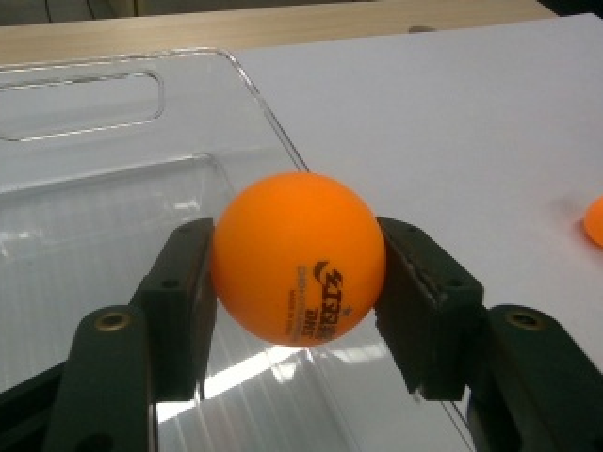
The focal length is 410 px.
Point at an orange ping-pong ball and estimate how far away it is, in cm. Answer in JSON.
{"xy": [298, 257], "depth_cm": 7.0}
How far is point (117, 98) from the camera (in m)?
0.29
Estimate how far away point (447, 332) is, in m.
0.07
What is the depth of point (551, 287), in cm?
25.7
